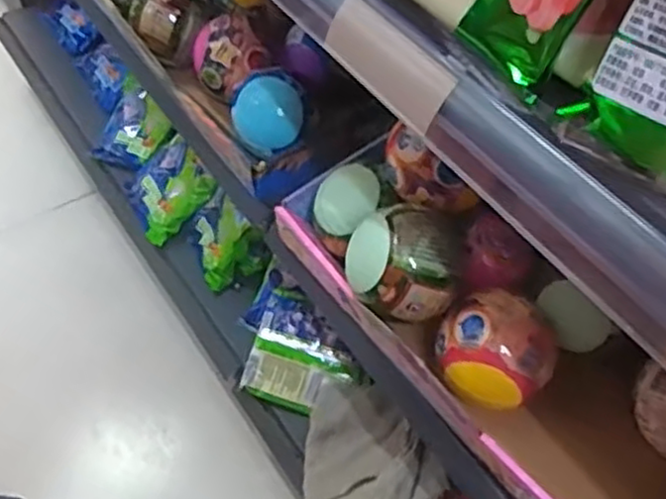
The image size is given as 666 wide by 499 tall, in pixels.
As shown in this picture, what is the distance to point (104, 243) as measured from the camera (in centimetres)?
117.2

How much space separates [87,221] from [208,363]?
371 millimetres

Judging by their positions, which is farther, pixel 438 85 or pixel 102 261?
pixel 102 261

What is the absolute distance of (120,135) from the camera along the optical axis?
1.107 m

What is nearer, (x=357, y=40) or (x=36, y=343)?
(x=357, y=40)

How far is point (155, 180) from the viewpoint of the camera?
104.2cm

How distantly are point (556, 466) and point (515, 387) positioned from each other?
0.271ft

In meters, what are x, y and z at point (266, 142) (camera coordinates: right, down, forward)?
(-0.066, -0.107, 0.703)

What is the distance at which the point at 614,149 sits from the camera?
0.319 meters

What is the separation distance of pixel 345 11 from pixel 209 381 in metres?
0.687

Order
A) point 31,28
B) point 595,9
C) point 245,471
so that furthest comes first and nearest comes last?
point 31,28 → point 245,471 → point 595,9

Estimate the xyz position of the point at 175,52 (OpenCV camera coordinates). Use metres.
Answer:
(-0.174, -0.217, 0.784)

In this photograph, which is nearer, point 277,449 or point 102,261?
point 277,449

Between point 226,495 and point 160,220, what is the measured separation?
39.1 cm

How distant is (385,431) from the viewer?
79.7cm

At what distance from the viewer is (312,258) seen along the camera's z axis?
0.625 meters

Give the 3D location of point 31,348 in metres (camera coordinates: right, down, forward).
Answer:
(-0.468, 0.153, 1.099)

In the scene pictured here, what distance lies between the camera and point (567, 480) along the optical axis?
54.0 centimetres

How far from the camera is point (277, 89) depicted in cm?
67.9

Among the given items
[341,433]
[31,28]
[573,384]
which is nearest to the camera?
[573,384]

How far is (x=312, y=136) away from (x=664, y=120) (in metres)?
0.444

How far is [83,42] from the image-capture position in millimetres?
1280

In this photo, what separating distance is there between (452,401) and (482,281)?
4.44 inches
